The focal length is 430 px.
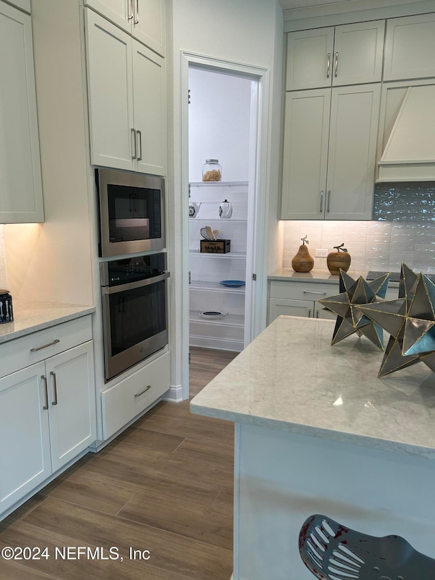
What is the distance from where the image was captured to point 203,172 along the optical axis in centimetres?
454

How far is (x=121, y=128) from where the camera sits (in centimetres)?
248

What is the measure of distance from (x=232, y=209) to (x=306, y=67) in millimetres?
1515

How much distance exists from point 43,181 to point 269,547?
210 cm

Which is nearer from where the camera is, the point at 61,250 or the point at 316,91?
the point at 61,250

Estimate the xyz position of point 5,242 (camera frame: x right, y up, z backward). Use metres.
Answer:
(-1.27, 0.29, -2.58)

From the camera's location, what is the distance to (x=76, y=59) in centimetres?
218

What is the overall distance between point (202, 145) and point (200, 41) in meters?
1.72

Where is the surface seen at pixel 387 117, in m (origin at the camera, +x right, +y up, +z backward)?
(1.32, 1.35, -3.36)

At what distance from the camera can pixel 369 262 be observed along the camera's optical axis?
3816 mm

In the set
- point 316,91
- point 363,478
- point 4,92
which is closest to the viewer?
point 363,478

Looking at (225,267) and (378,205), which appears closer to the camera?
(378,205)

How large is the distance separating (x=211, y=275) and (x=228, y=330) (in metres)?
0.65

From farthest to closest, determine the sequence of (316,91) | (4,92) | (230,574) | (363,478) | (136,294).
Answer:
1. (316,91)
2. (136,294)
3. (4,92)
4. (230,574)
5. (363,478)

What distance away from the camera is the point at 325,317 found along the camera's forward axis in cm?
347

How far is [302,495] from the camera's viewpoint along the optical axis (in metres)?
1.24

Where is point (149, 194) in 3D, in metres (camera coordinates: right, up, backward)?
(-0.44, 0.62, -2.80)

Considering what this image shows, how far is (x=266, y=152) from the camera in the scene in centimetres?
334

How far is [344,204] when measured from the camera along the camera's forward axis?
3539mm

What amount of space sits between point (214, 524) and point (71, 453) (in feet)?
2.86

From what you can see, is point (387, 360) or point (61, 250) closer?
point (387, 360)

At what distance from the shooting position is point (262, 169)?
335cm

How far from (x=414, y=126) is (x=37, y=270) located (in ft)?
9.28
